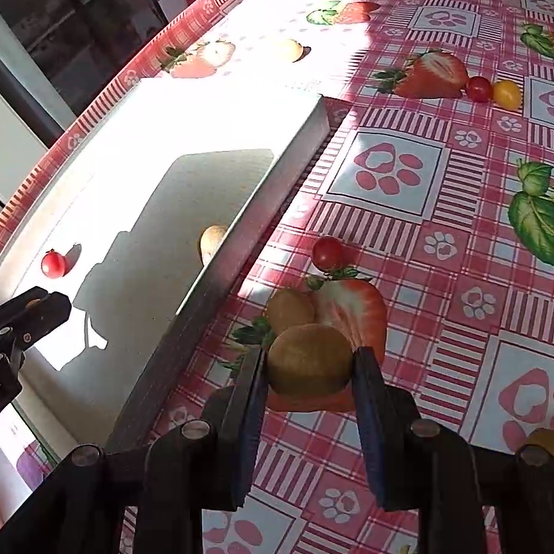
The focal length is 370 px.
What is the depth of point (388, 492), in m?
0.06
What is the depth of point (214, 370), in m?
0.20
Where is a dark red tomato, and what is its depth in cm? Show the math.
Pixel: (328, 250)
Edges: (326, 236), (329, 272)
Span in pixels = √((329 - 326)² + (272 - 236)²) = 36 px
Real span ≈ 2.0 cm
Depth = focal length × real span / span in pixels = 370 × 2.0 / 36 = 20.6 cm
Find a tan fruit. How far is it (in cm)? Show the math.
Pixel: (308, 361)
Edges: (267, 360), (351, 360)
Span in pixels = 351 - 267 = 84 px
Real span ≈ 2.6 cm
Depth = focal length × real span / span in pixels = 370 × 2.6 / 84 = 11.5 cm
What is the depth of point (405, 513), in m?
0.14
